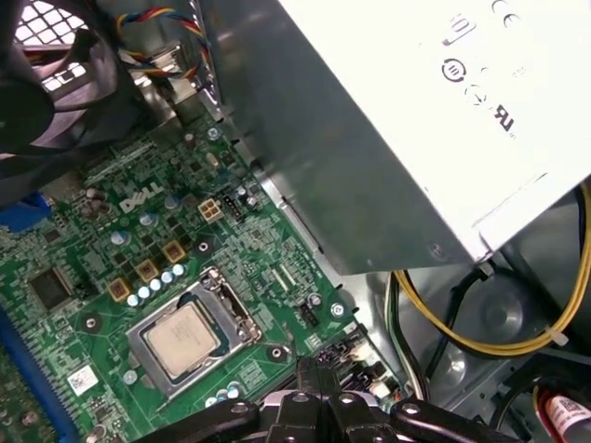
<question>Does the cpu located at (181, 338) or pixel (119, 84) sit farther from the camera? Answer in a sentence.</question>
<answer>For the cpu located at (181, 338) versus pixel (119, 84), the deeper object is the cpu located at (181, 338).</answer>
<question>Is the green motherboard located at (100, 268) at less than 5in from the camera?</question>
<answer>no</answer>
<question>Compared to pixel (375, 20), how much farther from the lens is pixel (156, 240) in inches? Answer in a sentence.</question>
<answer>The depth offset of pixel (156, 240) relative to pixel (375, 20) is 4.9in.</answer>
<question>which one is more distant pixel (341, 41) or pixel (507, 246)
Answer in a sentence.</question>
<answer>Between pixel (341, 41) and pixel (507, 246), the more distant from the lens is pixel (507, 246).</answer>
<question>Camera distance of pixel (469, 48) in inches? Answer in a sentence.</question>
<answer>From the lens, pixel (469, 48) is about 3.7in away.</answer>
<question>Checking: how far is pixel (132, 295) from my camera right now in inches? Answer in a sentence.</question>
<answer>Pixel (132, 295) sits 8.0in from the camera.</answer>
